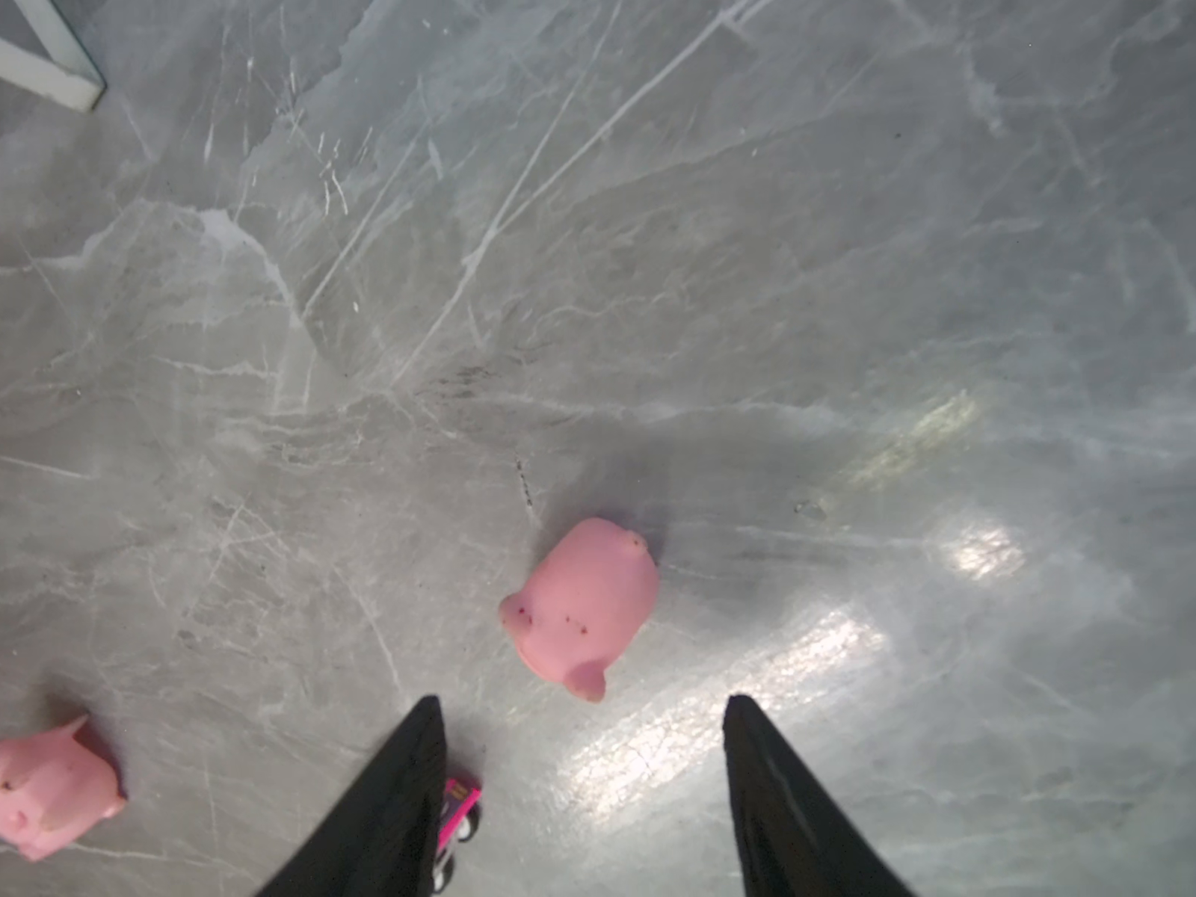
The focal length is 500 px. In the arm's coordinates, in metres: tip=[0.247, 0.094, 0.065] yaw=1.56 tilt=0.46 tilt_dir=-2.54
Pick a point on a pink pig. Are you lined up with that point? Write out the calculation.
Pink pig: pixel (584, 602)
Where the gripper would land: (613, 636)
Gap right in the picture ≈ -0.007 m
Gap up in the picture ≈ 0.008 m
Picture right, in the arm's axes = (cos(yaw), sin(yaw)) = (cos(1.56), sin(1.56)) = (0.011, 1.000)
Picture up, in the arm's axes = (-sin(yaw), cos(yaw)) = (-1.000, 0.011)
Move = gap right × picture right + gap up × picture up = -0.007 × (0.011, 1.000) + 0.008 × (-1.000, 0.011) = (-0.008, -0.007) m
Target = tip + move = (0.247, 0.094) + (-0.008, -0.007) = (0.239, 0.087) m
Distance to move = √((-0.008)² + (-0.007)²) = 0.011 m
Lined up (within 0.02 m)? 0.011 < 0.02, so yes
